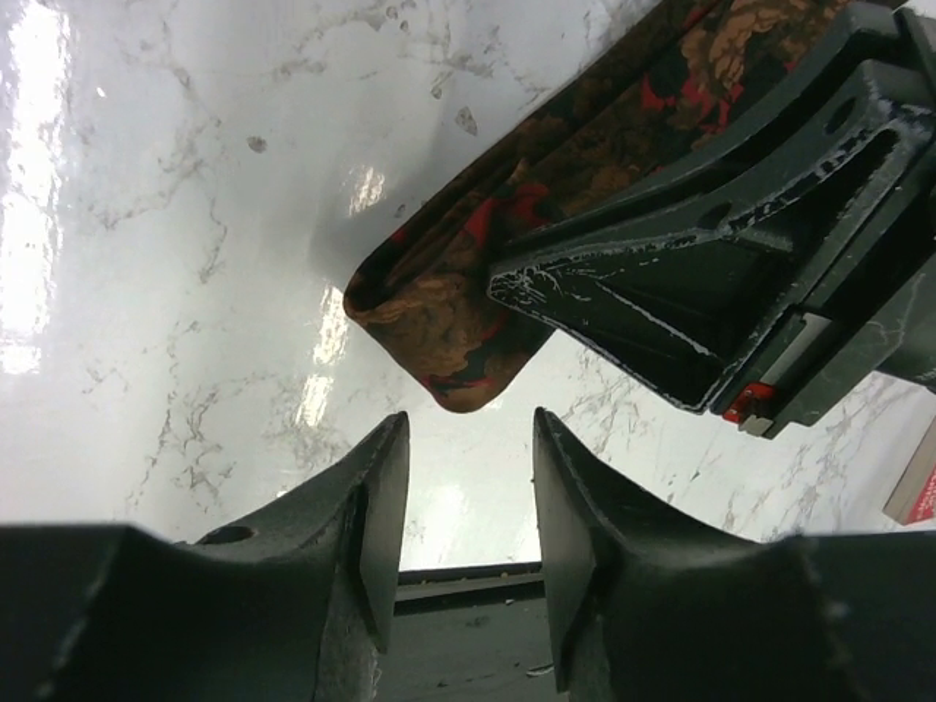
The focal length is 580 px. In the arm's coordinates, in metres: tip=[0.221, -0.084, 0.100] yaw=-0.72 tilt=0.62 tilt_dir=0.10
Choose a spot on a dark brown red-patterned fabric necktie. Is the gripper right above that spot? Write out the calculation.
Dark brown red-patterned fabric necktie: at (699, 59)
Spot straight below the gripper: (400, 346)
Gap right in the picture ≈ 0.141 m
Gap up in the picture ≈ 0.090 m
Picture right, in the arm's axes = (cos(yaw), sin(yaw)) = (cos(-0.72), sin(-0.72)) = (0.752, -0.659)
Picture up, in the arm's axes = (-sin(yaw), cos(yaw)) = (0.659, 0.752)
Move = gap right × picture right + gap up × picture up = 0.141 × (0.752, -0.659) + 0.090 × (0.659, 0.752) = (0.165, -0.025) m
New position = tip + move = (0.221, -0.084) + (0.165, -0.025) = (0.386, -0.109) m
Distance to move = √(0.165² + (-0.025)²) = 0.167 m
Lined up (within 0.02 m)? 0.167 ≥ 0.02, so no
